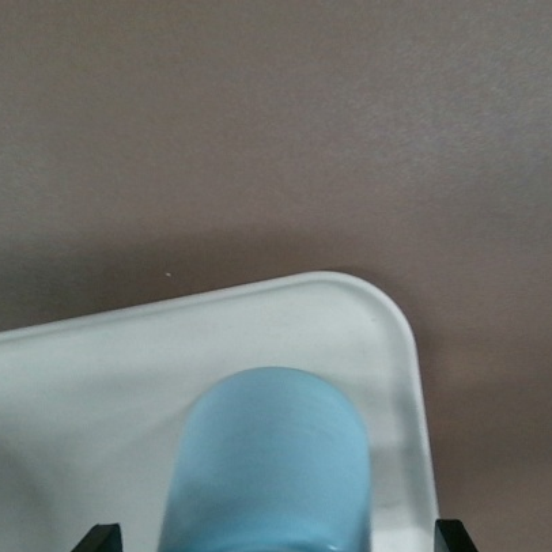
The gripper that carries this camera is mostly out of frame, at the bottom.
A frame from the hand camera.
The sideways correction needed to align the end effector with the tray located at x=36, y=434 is 9.7cm left.
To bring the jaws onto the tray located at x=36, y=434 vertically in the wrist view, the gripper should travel 1.9cm up.
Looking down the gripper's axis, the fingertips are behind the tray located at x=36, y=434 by 3.9cm.
